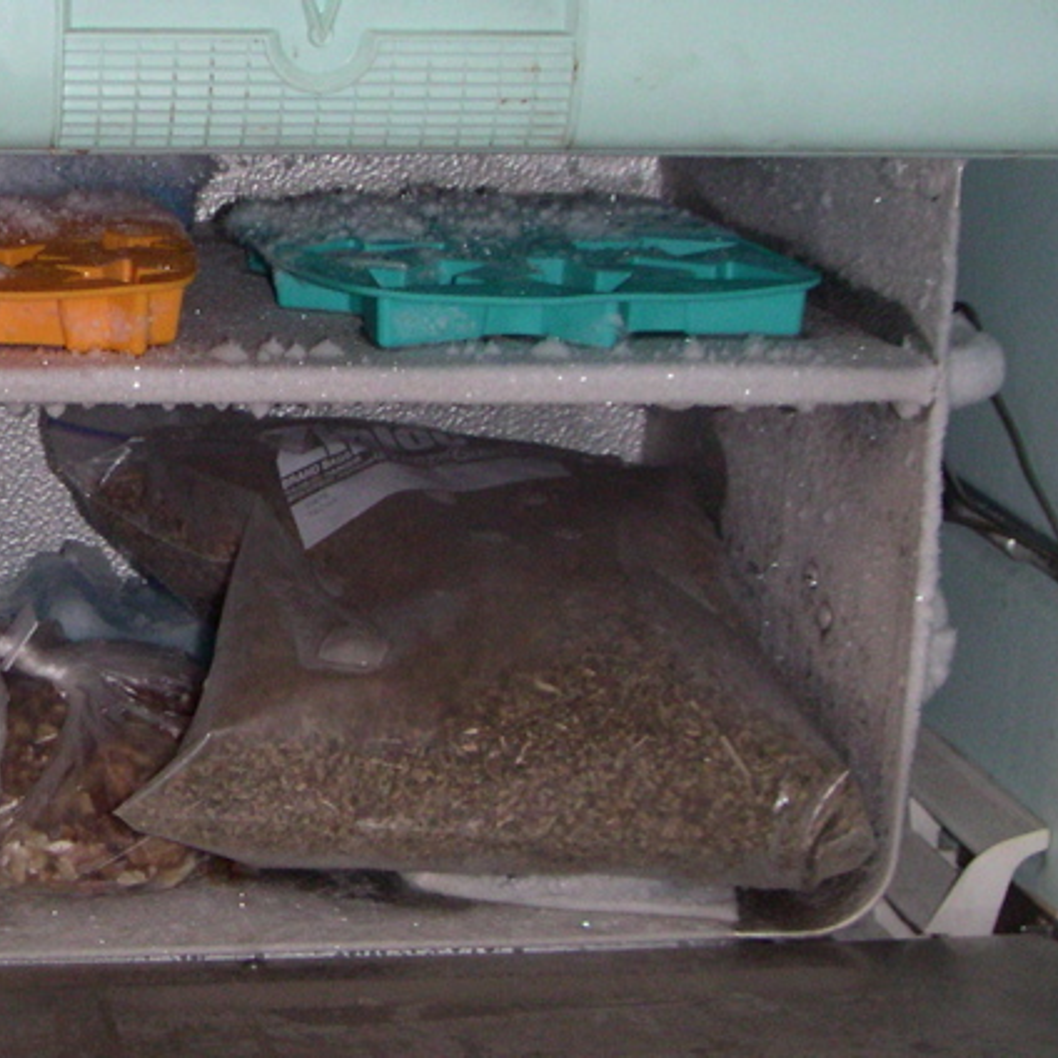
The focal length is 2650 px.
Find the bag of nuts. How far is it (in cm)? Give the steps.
Pixel: (86, 762)
Edge pixels: (73, 892), (101, 642)
Span in the image = √((101 - 73)² + (892 - 642)²) = 252 px
Physical span ≈ 9.4 cm
Depth = focal length × physical span / span in the image = 2650 × 9.4 / 252 = 98.8 cm
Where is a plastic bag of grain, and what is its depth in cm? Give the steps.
Pixel: (475, 664)
Edge pixels: (71, 477), (864, 814)
Span in the image = √((864 - 71)² + (814 - 477)²) = 862 px
Physical span ≈ 30.4 cm
Depth = focal length × physical span / span in the image = 2650 × 30.4 / 862 = 93.5 cm
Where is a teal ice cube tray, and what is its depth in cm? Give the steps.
Pixel: (517, 268)
Edge pixels: (228, 228), (807, 288)
Span in the image = √((807 - 228)² + (288 - 228)²) = 582 px
Physical span ≈ 20.0 cm
Depth = focal length × physical span / span in the image = 2650 × 20.0 / 582 = 91.1 cm
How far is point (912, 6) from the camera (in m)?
0.764
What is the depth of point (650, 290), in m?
0.878
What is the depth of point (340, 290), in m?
0.903
